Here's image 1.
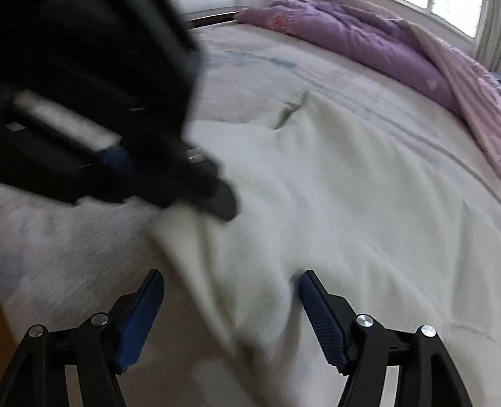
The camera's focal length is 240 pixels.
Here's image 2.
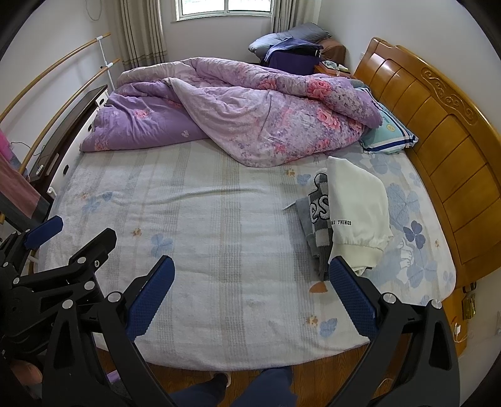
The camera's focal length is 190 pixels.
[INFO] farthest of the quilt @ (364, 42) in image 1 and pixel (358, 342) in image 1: the quilt @ (364, 42) in image 1
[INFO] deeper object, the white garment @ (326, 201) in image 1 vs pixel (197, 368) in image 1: the white garment @ (326, 201) in image 1
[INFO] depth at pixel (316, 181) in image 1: 238 mm
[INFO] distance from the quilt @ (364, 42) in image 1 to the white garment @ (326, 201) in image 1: 637 mm
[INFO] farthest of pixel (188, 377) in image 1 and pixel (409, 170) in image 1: pixel (409, 170) in image 1
